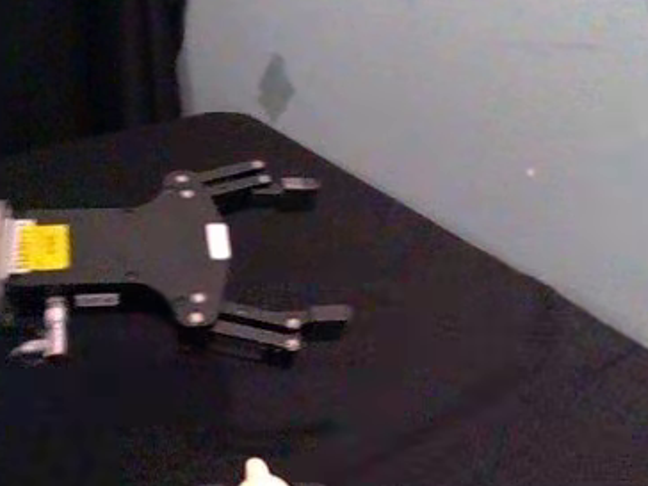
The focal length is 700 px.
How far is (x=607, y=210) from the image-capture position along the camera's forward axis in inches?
18.95

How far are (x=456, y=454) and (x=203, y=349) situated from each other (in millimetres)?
164

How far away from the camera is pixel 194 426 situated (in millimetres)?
389

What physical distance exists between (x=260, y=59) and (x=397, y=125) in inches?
8.58

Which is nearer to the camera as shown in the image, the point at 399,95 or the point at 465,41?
the point at 465,41

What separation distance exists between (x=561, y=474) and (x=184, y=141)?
51.2 centimetres

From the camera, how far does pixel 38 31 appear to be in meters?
0.83

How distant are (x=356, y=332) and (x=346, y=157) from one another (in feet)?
0.86

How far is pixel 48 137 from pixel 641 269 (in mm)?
718

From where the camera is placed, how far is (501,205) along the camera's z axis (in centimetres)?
55.4

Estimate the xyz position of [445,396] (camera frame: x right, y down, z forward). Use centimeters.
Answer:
(7.1, 9.1, 42.4)

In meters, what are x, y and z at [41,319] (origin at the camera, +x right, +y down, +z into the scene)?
(-0.130, 0.035, 0.308)

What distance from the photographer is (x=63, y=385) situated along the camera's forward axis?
41.1 cm

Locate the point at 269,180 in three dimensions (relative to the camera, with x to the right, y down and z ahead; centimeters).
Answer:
(-2.7, -3.0, 34.6)

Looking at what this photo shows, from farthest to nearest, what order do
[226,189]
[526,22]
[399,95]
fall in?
[399,95], [526,22], [226,189]

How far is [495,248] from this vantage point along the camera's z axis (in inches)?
22.35

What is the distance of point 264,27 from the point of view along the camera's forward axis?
747 millimetres

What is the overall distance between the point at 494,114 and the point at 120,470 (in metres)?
0.36

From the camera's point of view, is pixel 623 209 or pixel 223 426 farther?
pixel 623 209

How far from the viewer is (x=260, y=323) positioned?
0.968 ft

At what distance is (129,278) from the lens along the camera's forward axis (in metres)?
0.29

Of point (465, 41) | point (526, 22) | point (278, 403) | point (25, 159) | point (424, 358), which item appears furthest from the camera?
point (25, 159)

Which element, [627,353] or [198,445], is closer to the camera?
[198,445]
